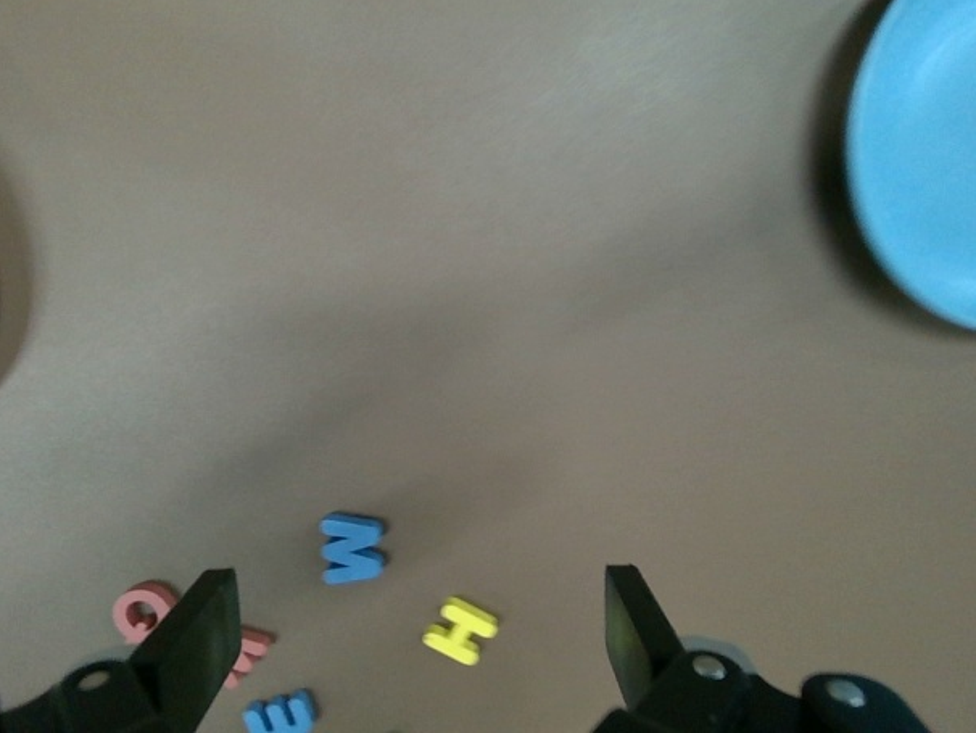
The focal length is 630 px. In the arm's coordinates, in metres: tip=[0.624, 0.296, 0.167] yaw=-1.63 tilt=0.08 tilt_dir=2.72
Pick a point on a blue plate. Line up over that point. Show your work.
Blue plate: pixel (913, 100)
Going straight down, the gripper lands at: (449, 401)
Error right in the picture ≈ 0.225 m
Error up in the picture ≈ 0.147 m
Picture right, in the arm's axes = (cos(yaw), sin(yaw)) = (cos(-1.63), sin(-1.63)) = (-0.059, -0.998)
Picture up, in the arm's axes = (-sin(yaw), cos(yaw)) = (0.998, -0.059)
Move = error right × picture right + error up × picture up = 0.225 × (-0.059, -0.998) + 0.147 × (0.998, -0.059) = (0.133, -0.233) m
New position = tip + move = (0.624, 0.296) + (0.133, -0.233) = (0.757, 0.063) m
Length of the move = √(0.133² + (-0.233)²) = 0.268 m
Lined up to begin with (within 0.02 m)? 0.268 ≥ 0.02, so no
